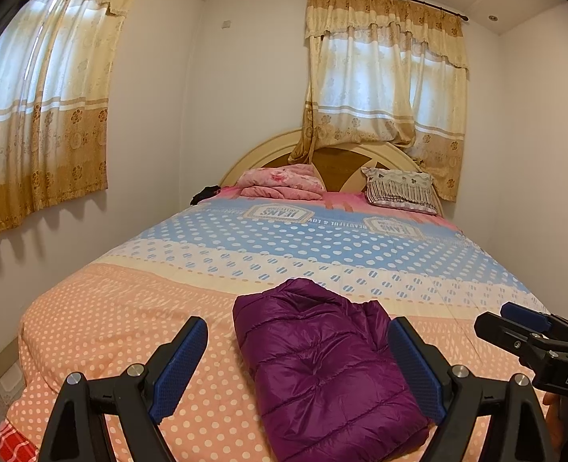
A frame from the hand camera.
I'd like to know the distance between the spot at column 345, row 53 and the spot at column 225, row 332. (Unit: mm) 2068
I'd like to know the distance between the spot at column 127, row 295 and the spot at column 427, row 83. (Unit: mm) 2313
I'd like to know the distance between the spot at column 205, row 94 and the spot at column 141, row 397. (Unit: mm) 2374
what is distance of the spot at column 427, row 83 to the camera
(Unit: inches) 60.0
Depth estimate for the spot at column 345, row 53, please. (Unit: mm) 1560
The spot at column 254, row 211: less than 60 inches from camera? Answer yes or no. Yes.
